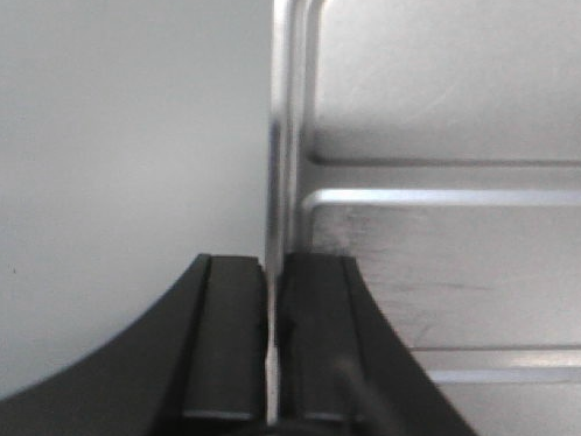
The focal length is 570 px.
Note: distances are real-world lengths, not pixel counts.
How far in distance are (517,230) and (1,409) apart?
110 millimetres

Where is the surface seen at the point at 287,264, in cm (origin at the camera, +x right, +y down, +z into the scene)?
(-0.1, 0.9, 11.1)

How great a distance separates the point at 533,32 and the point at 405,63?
2.8 centimetres

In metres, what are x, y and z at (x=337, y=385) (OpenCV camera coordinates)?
(0.006, 0.022, 0.079)

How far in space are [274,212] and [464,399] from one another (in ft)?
0.22

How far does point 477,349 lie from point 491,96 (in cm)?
6.0

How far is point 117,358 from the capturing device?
0.07 meters

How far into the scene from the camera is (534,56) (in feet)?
0.41

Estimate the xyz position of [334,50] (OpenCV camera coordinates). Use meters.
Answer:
(0.009, -0.035, 0.119)

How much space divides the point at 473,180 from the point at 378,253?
2.6 centimetres

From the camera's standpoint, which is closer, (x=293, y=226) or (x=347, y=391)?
(x=347, y=391)

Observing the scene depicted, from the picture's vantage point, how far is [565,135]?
5.10 inches

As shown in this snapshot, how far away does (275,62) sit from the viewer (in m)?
0.12

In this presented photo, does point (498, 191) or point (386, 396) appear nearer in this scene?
point (386, 396)

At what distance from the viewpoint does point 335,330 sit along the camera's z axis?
8.9 centimetres

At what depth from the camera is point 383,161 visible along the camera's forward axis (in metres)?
0.13

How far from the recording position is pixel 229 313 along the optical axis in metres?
0.10

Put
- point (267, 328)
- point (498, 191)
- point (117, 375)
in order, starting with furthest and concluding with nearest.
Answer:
point (498, 191) > point (267, 328) > point (117, 375)

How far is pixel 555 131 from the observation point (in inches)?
5.07

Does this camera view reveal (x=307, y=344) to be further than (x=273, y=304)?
No

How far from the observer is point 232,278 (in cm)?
10.7

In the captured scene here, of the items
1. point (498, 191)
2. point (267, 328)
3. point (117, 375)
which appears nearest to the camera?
point (117, 375)
